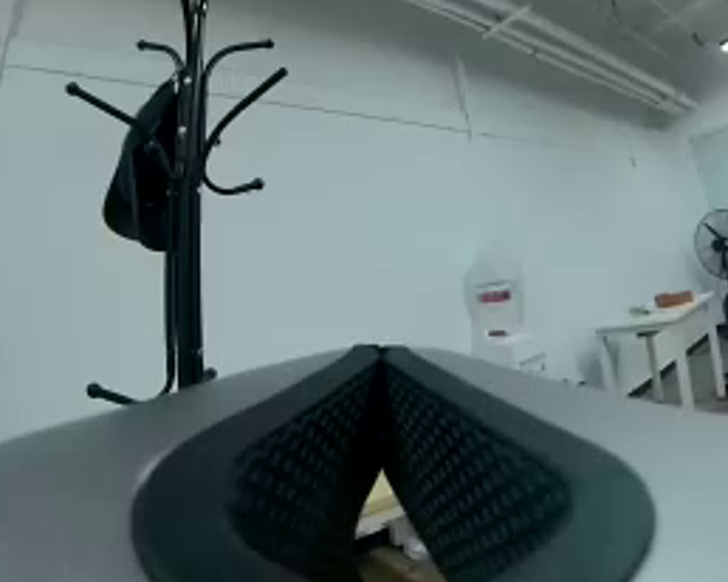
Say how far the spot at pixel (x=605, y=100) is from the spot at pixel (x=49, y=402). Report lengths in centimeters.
469.8
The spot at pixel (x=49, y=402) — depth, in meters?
1.350
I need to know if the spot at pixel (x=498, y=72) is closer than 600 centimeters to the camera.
Yes
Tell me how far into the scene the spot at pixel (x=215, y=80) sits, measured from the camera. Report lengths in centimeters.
168.8
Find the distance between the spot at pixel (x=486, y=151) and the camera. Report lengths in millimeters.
2531
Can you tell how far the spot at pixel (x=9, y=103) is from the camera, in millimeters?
1252
